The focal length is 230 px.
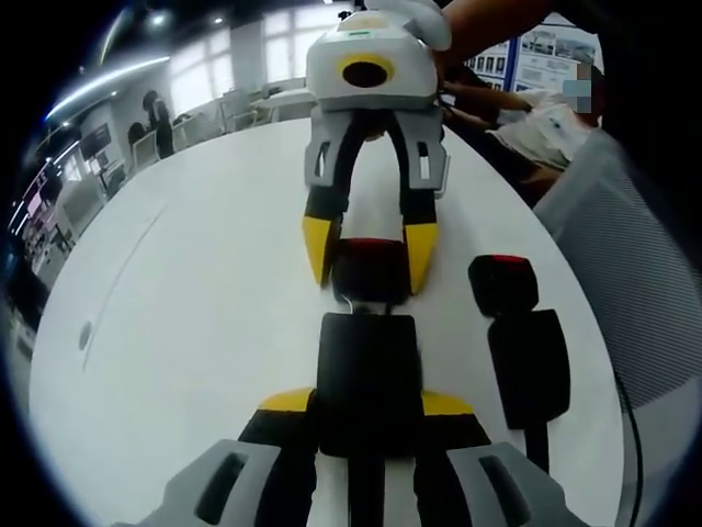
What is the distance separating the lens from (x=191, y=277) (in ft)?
0.570

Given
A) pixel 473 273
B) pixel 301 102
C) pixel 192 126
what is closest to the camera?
pixel 473 273

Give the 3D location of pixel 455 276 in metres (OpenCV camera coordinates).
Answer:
(0.077, -0.005, 0.179)

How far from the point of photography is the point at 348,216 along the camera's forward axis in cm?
22.4

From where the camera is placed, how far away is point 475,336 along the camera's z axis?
0.480 feet

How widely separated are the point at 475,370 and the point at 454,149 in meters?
0.423

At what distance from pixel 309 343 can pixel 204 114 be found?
4301mm

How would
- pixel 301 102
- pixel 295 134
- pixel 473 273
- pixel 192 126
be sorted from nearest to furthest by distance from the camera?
pixel 473 273
pixel 295 134
pixel 301 102
pixel 192 126

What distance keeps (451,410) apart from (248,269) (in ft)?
0.582

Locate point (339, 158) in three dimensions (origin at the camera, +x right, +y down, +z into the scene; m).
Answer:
(-0.016, -0.088, 0.148)

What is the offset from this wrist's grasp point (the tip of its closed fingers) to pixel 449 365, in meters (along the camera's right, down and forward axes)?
(0.052, -0.006, 0.019)

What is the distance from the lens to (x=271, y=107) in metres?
1.591

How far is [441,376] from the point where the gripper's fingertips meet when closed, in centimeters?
4.8

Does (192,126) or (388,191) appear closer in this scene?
(388,191)

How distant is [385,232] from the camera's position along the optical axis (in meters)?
0.210

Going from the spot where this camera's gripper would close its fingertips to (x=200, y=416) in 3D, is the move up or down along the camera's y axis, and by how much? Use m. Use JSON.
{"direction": "down", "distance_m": 0.027}

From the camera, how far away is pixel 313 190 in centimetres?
15.4

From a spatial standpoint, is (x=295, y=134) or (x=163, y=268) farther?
(x=295, y=134)

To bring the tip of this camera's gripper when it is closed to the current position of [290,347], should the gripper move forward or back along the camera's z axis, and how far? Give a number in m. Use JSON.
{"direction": "forward", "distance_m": 0.025}

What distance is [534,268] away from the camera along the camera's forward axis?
189mm

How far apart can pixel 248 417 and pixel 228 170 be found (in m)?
0.378

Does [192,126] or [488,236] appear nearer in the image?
[488,236]

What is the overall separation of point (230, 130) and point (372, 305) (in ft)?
11.378

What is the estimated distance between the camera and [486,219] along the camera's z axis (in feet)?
0.768

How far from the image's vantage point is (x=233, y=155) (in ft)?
1.217

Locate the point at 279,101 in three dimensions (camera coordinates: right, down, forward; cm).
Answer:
(-75.8, -166.2, 156.1)

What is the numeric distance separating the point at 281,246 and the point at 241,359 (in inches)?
4.14
